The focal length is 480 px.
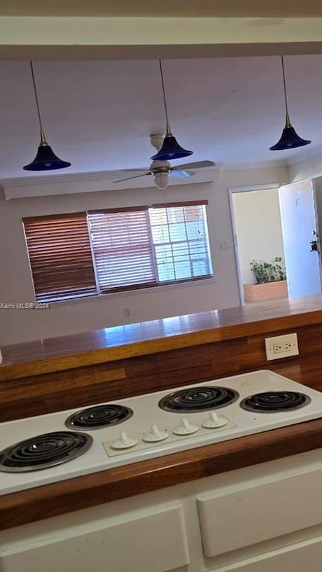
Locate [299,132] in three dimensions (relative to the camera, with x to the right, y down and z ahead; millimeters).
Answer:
(1539, -1692, 5300)

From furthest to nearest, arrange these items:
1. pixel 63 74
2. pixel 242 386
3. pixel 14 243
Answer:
pixel 14 243, pixel 63 74, pixel 242 386

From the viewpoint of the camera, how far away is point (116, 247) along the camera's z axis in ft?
21.8

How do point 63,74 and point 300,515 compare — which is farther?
point 63,74

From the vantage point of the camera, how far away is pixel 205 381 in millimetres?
1521

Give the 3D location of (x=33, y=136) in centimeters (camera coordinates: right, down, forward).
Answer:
(-107, -125, 412)

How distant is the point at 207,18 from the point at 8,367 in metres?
1.15

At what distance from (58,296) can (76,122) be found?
3004mm

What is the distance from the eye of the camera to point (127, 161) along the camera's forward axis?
19.0ft

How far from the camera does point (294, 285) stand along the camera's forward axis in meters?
7.18

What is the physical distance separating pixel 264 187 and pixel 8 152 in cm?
401

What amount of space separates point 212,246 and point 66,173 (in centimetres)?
227

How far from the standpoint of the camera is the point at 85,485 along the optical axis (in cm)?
91

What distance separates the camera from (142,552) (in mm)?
928

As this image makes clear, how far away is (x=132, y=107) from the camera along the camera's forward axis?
11.9 feet

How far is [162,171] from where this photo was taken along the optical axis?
423 centimetres

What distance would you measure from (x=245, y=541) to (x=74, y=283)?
569 cm

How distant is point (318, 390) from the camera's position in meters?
1.30

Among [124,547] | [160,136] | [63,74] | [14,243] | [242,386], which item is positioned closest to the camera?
[124,547]

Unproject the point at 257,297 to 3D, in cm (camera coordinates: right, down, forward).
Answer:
(186, 22, 909)

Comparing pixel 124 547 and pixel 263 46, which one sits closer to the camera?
pixel 124 547

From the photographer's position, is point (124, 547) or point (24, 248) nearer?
point (124, 547)

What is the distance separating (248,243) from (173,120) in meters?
6.17
